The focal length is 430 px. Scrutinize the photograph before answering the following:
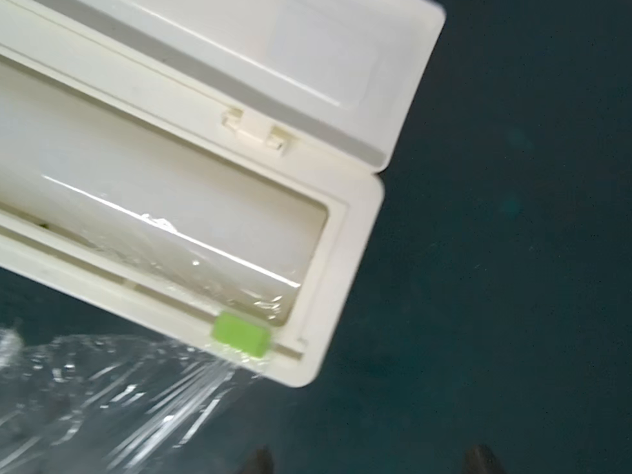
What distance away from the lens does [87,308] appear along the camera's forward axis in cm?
25.9

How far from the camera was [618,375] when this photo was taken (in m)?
0.285

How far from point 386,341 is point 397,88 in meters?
0.155

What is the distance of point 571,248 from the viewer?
28.9cm

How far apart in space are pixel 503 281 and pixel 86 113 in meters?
0.268

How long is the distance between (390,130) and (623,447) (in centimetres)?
25.7

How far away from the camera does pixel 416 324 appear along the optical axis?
275mm

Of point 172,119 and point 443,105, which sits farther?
point 443,105

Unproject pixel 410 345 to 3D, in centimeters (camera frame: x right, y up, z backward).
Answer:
(6.2, -6.4, -27.4)

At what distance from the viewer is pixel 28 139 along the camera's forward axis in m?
0.248

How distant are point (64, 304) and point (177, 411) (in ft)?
0.278

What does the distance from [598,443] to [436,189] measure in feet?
0.641

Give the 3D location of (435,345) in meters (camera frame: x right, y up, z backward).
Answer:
(0.079, -0.065, -0.276)

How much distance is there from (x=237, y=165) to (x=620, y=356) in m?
0.284

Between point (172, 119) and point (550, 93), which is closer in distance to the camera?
point (172, 119)

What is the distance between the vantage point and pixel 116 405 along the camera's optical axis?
257 millimetres

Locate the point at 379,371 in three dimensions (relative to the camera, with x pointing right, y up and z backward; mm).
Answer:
(42, -78, -271)

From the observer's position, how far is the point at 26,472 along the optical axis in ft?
0.823

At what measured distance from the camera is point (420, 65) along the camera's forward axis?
289mm

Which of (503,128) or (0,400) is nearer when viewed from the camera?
(0,400)

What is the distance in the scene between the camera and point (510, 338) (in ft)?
0.920
